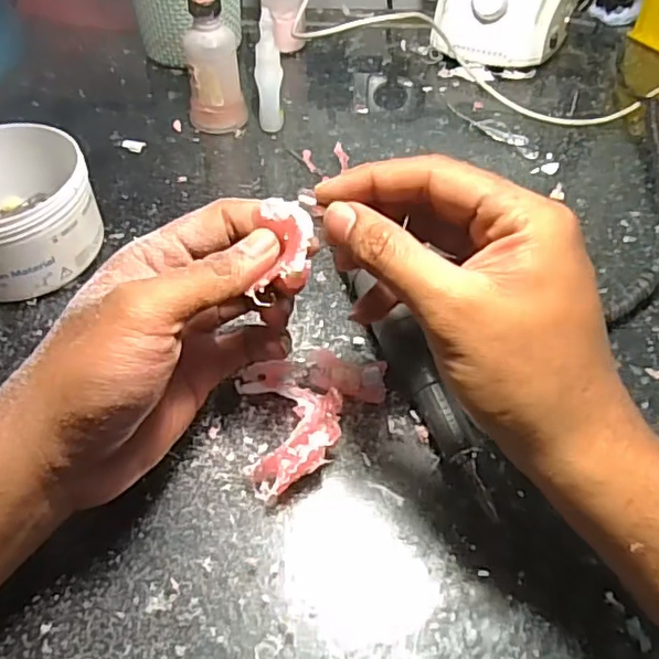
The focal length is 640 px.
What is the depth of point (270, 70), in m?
0.452
